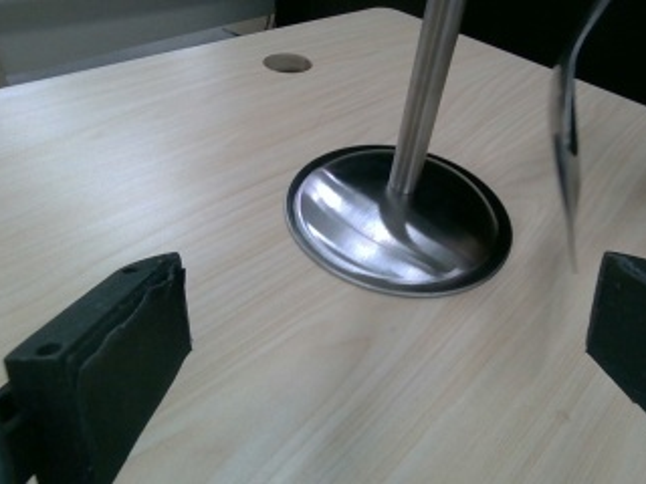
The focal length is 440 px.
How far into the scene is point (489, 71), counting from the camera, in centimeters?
46.7 cm.
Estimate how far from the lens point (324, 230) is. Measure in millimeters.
261 mm.
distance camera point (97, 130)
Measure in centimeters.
33.1 cm.
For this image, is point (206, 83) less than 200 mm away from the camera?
No.
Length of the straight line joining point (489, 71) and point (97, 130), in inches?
15.2 in.
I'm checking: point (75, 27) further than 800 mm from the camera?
Yes.
